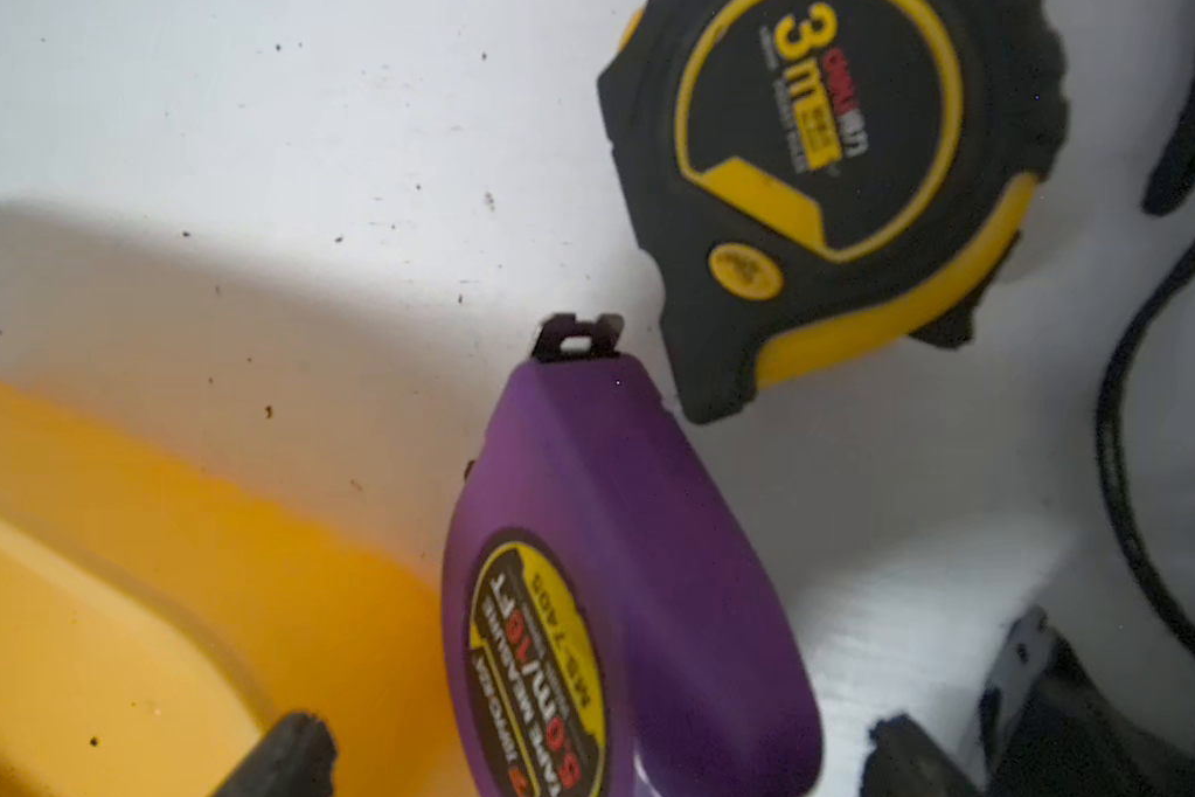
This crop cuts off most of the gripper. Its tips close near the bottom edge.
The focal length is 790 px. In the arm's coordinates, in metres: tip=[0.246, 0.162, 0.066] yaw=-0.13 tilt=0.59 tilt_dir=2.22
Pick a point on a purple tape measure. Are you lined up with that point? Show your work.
Purple tape measure: pixel (616, 658)
Spot straight below the gripper: (605, 733)
Error right in the picture ≈ 0.001 m
Error up in the picture ≈ 0.008 m
Picture right, in the arm's axes = (cos(yaw), sin(yaw)) = (cos(-0.13), sin(-0.13)) = (0.992, -0.130)
Picture up, in the arm's axes = (-sin(yaw), cos(yaw)) = (0.130, 0.992)
Move = error right · picture right + error up · picture up = 0.001 · (0.992, -0.130) + 0.008 · (0.130, 0.992) = (0.002, 0.008) m
Goal = tip + move = (0.246, 0.162) + (0.002, 0.008) = (0.248, 0.170) m
Distance to move = √(0.002² + 0.008²) = 0.008 m
Lined up (within 0.02 m)? 0.008 < 0.02, so yes
